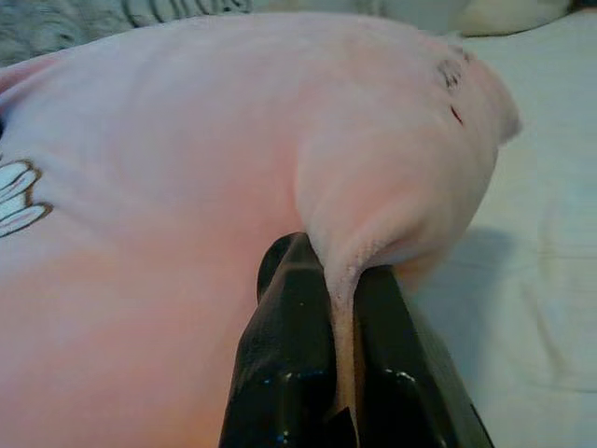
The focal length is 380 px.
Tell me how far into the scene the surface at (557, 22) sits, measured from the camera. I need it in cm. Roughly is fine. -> 95
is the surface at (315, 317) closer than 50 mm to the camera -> Nope
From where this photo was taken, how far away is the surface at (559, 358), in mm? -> 287
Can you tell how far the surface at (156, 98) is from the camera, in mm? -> 157
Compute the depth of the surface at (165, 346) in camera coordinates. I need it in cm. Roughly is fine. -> 9
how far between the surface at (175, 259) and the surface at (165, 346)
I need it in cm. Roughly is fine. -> 3
